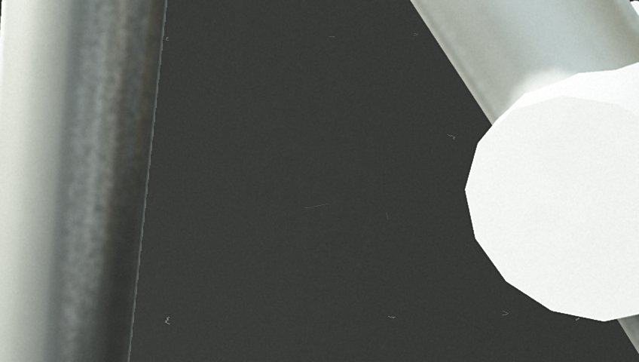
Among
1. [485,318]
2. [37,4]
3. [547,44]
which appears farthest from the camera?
[485,318]

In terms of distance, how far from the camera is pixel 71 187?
1.633 ft

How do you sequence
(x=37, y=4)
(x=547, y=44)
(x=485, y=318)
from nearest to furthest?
(x=547, y=44) < (x=37, y=4) < (x=485, y=318)

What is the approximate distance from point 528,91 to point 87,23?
0.12m

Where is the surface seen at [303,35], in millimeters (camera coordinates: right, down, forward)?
(-11, -98, 1214)

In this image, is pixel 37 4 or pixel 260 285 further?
pixel 260 285

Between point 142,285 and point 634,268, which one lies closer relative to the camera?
point 634,268

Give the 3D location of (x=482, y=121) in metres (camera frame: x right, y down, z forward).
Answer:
(0.099, -0.036, 1.091)

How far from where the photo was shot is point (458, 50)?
428 mm

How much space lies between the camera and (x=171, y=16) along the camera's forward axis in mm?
1245

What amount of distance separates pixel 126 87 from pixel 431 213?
20.26 inches

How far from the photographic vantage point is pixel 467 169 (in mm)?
1034

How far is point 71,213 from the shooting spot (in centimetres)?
50.2

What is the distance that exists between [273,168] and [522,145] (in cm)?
62.5

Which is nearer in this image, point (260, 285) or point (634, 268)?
point (634, 268)

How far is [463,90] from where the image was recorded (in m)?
1.13

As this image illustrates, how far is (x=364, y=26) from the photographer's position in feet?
4.02

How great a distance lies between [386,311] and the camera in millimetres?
895

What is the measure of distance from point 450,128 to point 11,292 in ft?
1.94

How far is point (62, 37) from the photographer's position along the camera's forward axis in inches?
18.65

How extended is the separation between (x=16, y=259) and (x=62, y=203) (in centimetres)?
2.6

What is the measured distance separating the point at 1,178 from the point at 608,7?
183 millimetres

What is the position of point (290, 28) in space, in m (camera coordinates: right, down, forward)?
(-0.020, -0.104, 1.225)
